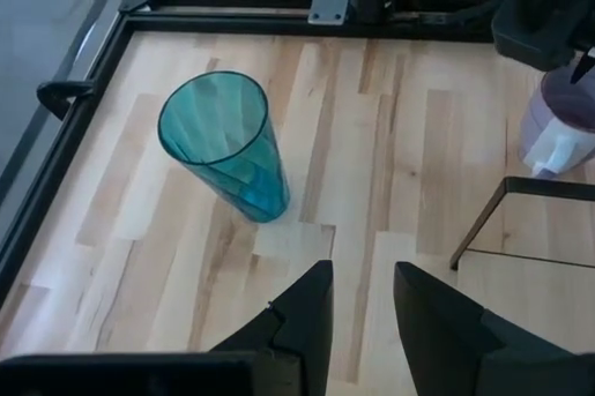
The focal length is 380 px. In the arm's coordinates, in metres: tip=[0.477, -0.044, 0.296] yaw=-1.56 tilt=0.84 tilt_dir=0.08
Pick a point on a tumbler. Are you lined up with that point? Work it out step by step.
Tumbler: at (223, 137)
Where the gripper would land if lowered straight down: (362, 370)
Gap right in the image ~ -0.133 m
Gap up in the image ~ 0.208 m
Image right, in the arm's axes = (cos(yaw), sin(yaw)) = (cos(-1.56), sin(-1.56)) = (0.011, -1.000)
Image up, in the arm's axes = (-sin(yaw), cos(yaw)) = (1.000, 0.011)
Move = gap right * image right + gap up * image up = -0.133 * (0.011, -1.000) + 0.208 * (1.000, 0.011) = (0.207, 0.135) m
Goal = tip + move = (0.477, -0.044) + (0.207, 0.135) = (0.684, 0.091) m
Distance to move = sqrt(0.207**2 + 0.135**2) = 0.247 m
Lined up (within 0.02 m)? 0.247 >= 0.02, so no
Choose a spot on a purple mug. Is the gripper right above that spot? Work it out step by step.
Purple mug: at (582, 110)
Where the gripper would land if lowered straight down: (362, 370)
Gap right in the image ~ 0.237 m
Gap up in the image ~ 0.241 m
Image right, in the arm's axes = (cos(yaw), sin(yaw)) = (cos(-1.56), sin(-1.56)) = (0.011, -1.000)
Image up, in the arm's axes = (-sin(yaw), cos(yaw)) = (1.000, 0.011)
Move = gap right * image right + gap up * image up = 0.237 * (0.011, -1.000) + 0.241 * (1.000, 0.011) = (0.244, -0.234) m
Goal = tip + move = (0.477, -0.044) + (0.244, -0.234) = (0.721, -0.278) m
Distance to move = sqrt(0.244**2 + (-0.234)**2) = 0.338 m
Lined up (within 0.02 m)? 0.338 >= 0.02, so no
